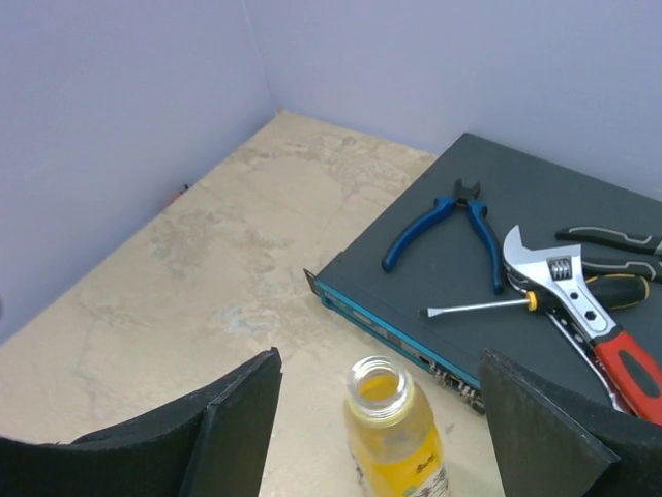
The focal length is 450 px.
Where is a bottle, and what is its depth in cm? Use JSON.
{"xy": [395, 444], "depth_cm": 21.4}
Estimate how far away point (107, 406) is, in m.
0.44
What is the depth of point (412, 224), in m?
0.47
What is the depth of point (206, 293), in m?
0.52
